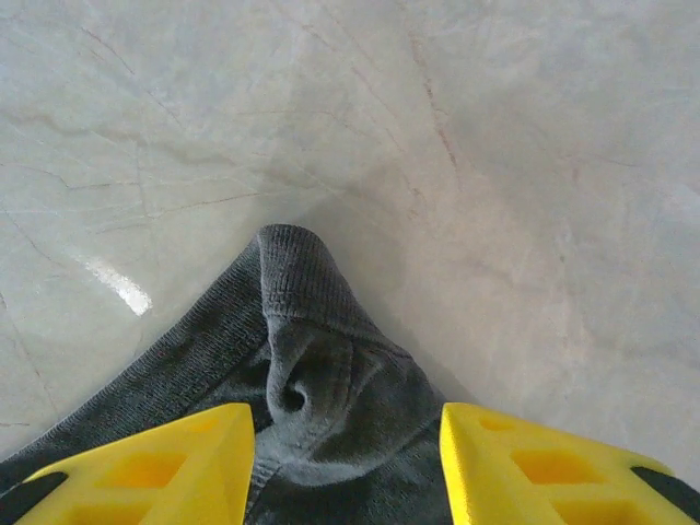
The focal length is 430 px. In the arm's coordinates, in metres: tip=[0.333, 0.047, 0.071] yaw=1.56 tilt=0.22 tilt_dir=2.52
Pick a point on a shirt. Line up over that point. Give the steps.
Shirt: at (317, 361)
Spot straight below the gripper: (333, 362)
Error right in the image ≈ -0.004 m
Error up in the image ≈ 0.001 m
Image right, in the arm's axes = (cos(yaw), sin(yaw)) = (cos(1.56), sin(1.56)) = (0.011, 1.000)
Image up, in the arm's axes = (-sin(yaw), cos(yaw)) = (-1.000, 0.011)
Move = error right * image right + error up * image up = -0.004 * (0.011, 1.000) + 0.001 * (-1.000, 0.011) = (-0.001, -0.004) m
Target = tip + move = (0.333, 0.047) + (-0.001, -0.004) = (0.332, 0.043) m
Length of the move = sqrt((-0.001)^2 + (-0.004)^2) = 0.004 m
Already lined up (within 0.02 m)? 0.004 < 0.02, so yes
